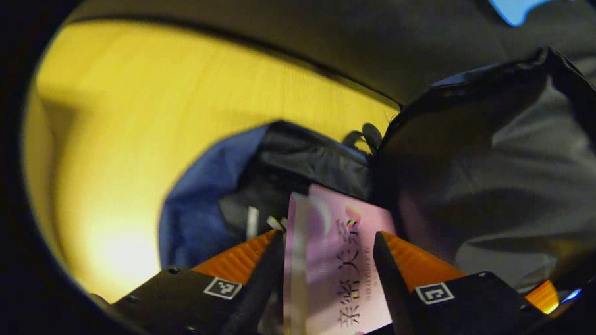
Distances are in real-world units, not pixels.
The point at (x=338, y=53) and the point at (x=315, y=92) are 8.1 cm apart.
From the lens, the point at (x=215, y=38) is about 23.8 cm away.
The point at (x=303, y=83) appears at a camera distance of 31.0 cm.
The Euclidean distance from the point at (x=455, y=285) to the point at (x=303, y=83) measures 33.3 cm.
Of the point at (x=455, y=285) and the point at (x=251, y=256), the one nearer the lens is the point at (x=455, y=285).
